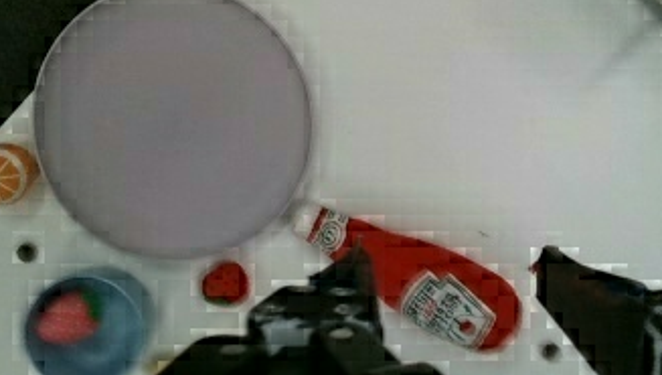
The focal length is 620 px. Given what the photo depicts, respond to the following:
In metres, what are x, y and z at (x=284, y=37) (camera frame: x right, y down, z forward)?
(-0.043, -0.138, 0.571)

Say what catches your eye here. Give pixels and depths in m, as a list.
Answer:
- Ketchup (411, 280): 0.545 m

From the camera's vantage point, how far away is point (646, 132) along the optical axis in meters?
0.581

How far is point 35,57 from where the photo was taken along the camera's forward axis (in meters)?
1.252

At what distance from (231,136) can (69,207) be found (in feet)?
0.515

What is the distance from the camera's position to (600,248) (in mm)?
583

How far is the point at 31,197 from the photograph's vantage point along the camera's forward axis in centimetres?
57.5

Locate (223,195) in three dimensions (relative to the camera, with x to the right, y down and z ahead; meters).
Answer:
(-0.098, 0.007, 0.574)

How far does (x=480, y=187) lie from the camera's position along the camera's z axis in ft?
1.906

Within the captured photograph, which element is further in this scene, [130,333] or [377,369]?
[130,333]

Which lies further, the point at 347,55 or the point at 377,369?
the point at 347,55

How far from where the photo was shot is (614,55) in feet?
1.899

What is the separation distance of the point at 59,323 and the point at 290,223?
21.1 cm

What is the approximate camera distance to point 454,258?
21.56 inches

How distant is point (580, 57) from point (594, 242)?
17.2cm

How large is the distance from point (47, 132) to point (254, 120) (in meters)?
0.185

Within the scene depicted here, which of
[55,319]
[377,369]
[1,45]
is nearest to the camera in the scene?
[377,369]

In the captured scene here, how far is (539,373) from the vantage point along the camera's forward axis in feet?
1.923
